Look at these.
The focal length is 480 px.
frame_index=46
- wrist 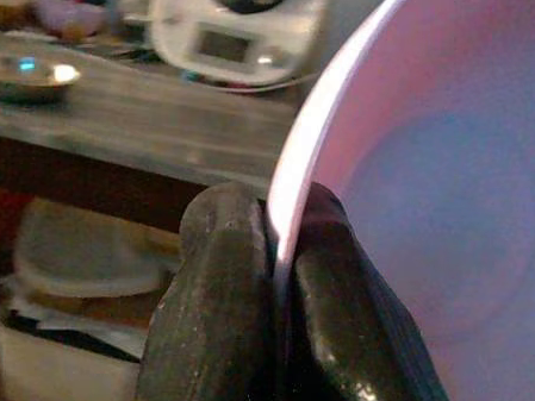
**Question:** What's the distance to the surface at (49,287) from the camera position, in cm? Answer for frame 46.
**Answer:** It's 86.6 cm away.

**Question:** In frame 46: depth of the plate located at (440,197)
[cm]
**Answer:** That's 12.8 cm.

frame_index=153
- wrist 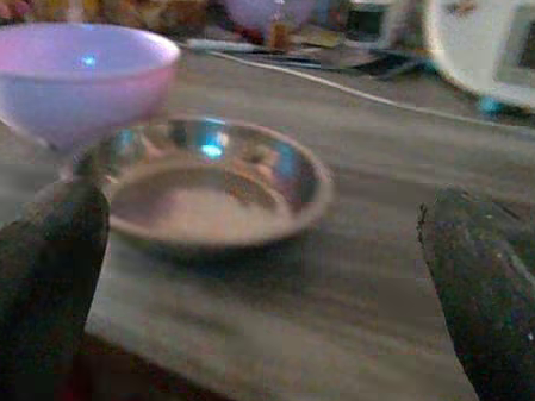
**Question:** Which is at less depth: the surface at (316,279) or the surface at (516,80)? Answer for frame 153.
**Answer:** The surface at (316,279) sits closer.

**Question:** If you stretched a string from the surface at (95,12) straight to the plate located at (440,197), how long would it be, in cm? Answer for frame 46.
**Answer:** I'd say 95.1 cm.

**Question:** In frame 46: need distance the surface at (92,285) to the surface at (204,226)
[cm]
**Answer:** They're about 88.4 cm apart.

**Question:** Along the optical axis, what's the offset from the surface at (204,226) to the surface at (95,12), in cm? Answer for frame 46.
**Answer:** It's 83.9 cm deeper.

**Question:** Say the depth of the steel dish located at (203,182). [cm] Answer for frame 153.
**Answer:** About 27.7 cm.

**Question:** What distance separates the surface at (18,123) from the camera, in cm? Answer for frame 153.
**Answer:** About 27.2 cm.

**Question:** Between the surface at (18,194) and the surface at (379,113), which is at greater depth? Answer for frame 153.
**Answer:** The surface at (379,113) lies farther out.

